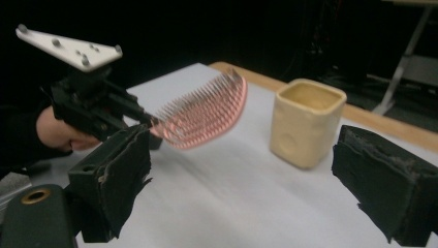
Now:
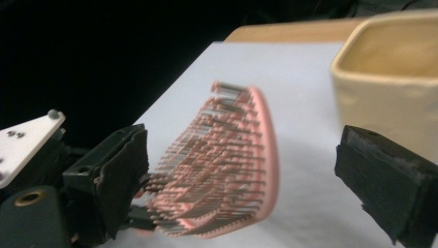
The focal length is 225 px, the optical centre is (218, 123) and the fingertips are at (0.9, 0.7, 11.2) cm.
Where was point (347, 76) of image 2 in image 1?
[283, 99]
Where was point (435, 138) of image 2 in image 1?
[313, 149]
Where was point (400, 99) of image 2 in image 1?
[302, 119]
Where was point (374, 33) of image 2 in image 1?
[303, 88]
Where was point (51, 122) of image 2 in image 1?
[115, 52]
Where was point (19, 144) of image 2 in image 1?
[96, 54]
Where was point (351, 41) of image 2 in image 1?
[291, 86]
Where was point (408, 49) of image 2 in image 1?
[316, 103]
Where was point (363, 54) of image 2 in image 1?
[295, 98]
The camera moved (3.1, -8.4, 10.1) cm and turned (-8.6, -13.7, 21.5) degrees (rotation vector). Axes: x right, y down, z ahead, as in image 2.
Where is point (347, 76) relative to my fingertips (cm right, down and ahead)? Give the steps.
Same point in image 1: (283, 99)
Lens distortion: small
With the camera's turn undone = (283, 99) rotated by (8.6, 13.7, -21.5) degrees = (327, 24)
Parallax in y = 24 − 76 = -52 px
Pixels from centre = 24 − 123 = -99 px
Depth = (focal length × move down − pixels from centre × move ahead) ÷ parallax = (225 × (-8.4) − (-99) × 10.1) ÷ (-52) = (-1890 − (-999.9)) ÷ (-52) = -890.1 ÷ (-52) = 17.1 cm
Right of the camera = (x − centre x) × depth ÷ focal length = (347 − 218) × 17.1 ÷ 225 = 9.8 cm
Down from the camera = (y − centre y) × depth ÷ focal length = (76 − 123) × 17.1 ÷ 225 = -3.6 cm
From the fingertips = (right, down, depth) − fingertips = (9.8, -3.6, 17.1) − (0.9, 0.7, 11.2) = (8.9, -4.3, 5.9) cm
Is that point where the fingertips would close? no
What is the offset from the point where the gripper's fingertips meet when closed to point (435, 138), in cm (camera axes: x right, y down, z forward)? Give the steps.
Same point in image 1: (313, 149)
Lens distortion: small
With the camera's turn undone = (313, 149) rotated by (8.6, 13.7, -21.5) degrees = (382, 64)
Parallax in y = 64 − 138 = -74 px
Pixels from centre = 64 − 123 = -59 px
Depth = (focal length × move down − pixels from centre × move ahead) ÷ parallax = (225 × (-8.4) − (-59) × 10.1) ÷ (-74) = (-1890 − (-595.9)) ÷ (-74) = -1294.1 ÷ (-74) = 17.5 cm
Right of the camera = (x − centre x) × depth ÷ focal length = (435 − 218) × 17.5 ÷ 225 = 16.9 cm
Down from the camera = (y − centre y) × depth ÷ focal length = (138 − 123) × 17.5 ÷ 225 = 1.2 cm
From the fingertips = (right, down, depth) − fingertips = (16.9, 1.2, 17.5) − (0.9, 0.7, 11.2) = (16.0, 0.5, 6.3) cm
Is that point where the fingertips would close? no
